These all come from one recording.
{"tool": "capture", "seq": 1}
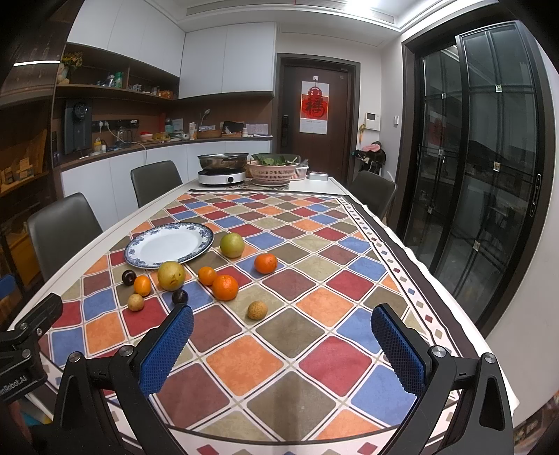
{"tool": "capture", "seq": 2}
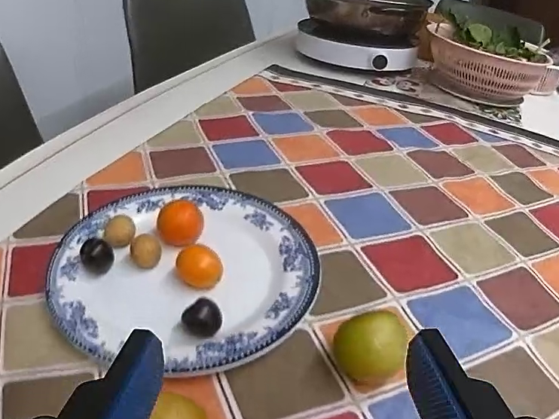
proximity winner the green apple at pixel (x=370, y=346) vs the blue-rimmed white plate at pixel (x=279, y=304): green apple
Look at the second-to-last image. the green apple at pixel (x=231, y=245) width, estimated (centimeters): 4.9
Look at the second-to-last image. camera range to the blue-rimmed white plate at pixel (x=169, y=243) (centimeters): 45.5
